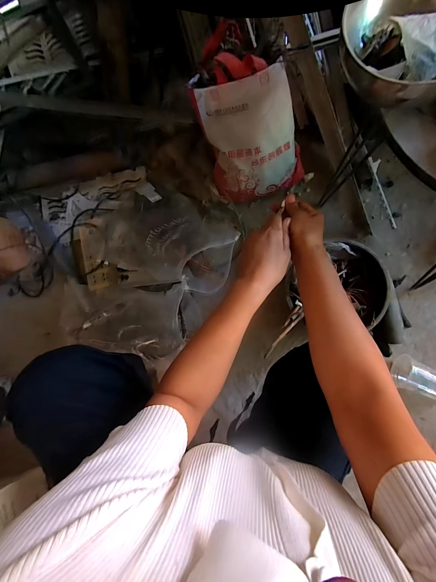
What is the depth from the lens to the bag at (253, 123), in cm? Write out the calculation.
Edge pixels: (235, 80), (268, 195)
Real span parallel to the image plane ≈ 29.6 cm
Apparent span = sqrt((268 - 235)^2 + (195 - 80)^2) = 120 px
Focal length ≈ 260 px
Distance from the camera = focal length * real span / apparent span = 260 * 29.6 / 120 = 64.1 cm
